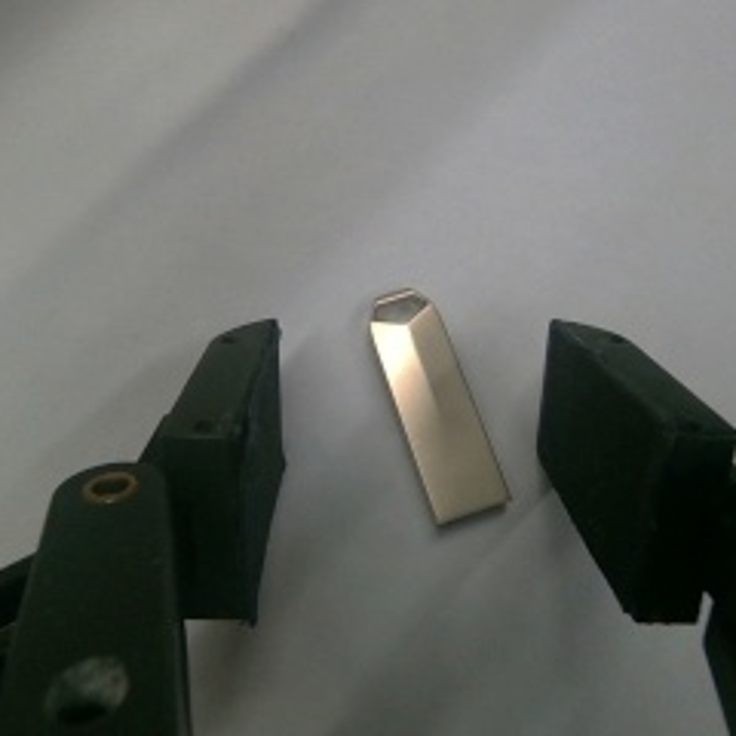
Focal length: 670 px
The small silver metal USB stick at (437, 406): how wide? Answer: 0.5 inches.
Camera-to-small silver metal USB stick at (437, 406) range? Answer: 4.3 inches.
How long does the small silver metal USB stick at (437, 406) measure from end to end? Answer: 1.5 inches.
